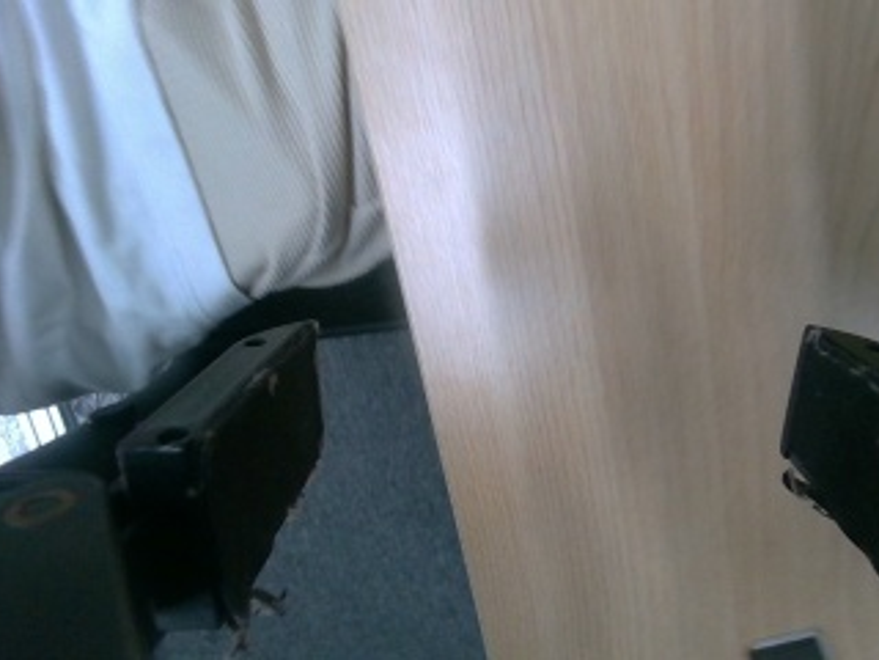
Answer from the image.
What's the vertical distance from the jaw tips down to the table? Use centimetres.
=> 5.2
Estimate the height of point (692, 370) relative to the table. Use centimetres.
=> 0.0
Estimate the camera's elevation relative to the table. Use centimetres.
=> 15.7
